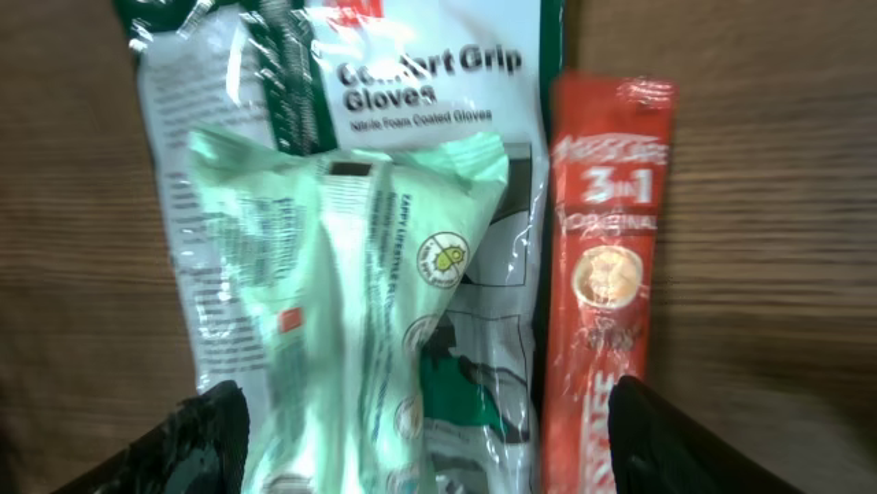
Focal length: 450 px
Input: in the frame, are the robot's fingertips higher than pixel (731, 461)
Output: yes
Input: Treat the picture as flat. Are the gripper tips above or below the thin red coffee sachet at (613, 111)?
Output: below
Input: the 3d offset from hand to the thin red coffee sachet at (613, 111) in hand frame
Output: right by 0.045m; up by 0.054m; forward by 0.046m
